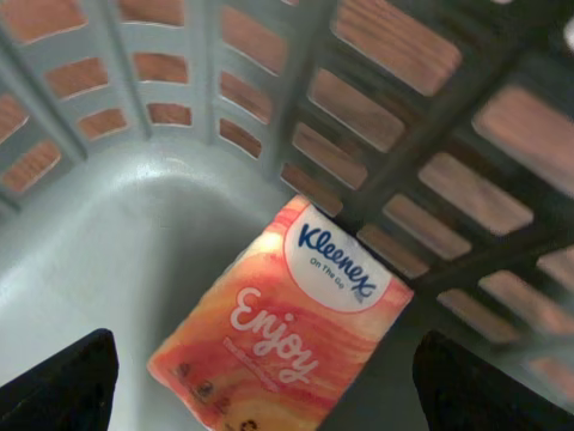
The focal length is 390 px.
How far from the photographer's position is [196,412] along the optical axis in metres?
0.109

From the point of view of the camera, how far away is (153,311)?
0.138 meters

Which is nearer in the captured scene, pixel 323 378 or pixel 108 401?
pixel 108 401

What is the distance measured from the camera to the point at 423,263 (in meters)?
0.127

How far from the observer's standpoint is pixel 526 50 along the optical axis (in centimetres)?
6.3

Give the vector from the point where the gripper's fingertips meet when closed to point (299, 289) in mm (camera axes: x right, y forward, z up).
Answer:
(10, 25, 11)

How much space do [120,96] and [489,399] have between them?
127 mm

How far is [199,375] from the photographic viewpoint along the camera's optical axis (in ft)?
0.364

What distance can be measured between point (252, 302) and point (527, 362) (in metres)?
0.093

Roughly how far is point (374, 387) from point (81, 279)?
0.113 m

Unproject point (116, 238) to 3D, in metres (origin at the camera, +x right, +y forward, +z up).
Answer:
(-0.065, 0.143, -0.009)

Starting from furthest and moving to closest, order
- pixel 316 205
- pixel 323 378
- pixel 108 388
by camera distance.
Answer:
pixel 316 205
pixel 323 378
pixel 108 388

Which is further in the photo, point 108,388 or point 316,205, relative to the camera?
point 316,205

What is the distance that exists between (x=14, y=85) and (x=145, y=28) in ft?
0.126

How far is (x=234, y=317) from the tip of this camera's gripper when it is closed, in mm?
22

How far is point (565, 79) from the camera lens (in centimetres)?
6.3

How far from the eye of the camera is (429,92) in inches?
3.12

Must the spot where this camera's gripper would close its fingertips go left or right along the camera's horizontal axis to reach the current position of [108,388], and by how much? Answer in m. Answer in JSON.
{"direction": "left", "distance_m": 0.037}

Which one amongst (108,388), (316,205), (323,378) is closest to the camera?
(108,388)

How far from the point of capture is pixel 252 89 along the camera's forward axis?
112mm

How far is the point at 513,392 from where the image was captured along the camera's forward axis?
0.218ft

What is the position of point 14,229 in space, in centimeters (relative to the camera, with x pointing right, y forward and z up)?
(-9.6, 13.1, -0.5)

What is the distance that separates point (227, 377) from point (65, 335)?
6.4cm

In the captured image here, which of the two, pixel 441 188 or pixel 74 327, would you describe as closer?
pixel 441 188

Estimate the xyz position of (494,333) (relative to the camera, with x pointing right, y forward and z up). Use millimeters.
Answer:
(69, 132, -39)

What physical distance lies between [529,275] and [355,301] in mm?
47

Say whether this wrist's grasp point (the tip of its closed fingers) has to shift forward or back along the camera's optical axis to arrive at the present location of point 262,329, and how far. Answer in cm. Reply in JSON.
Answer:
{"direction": "forward", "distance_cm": 2.0}
